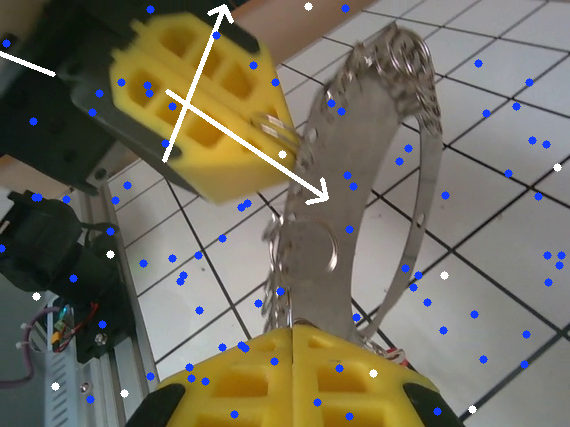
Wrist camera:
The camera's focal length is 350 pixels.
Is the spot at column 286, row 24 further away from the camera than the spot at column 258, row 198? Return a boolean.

true

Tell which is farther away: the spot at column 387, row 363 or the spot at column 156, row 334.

the spot at column 156, row 334

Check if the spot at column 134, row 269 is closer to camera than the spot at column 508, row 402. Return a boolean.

false

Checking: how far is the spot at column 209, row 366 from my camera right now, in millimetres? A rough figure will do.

69 millimeters

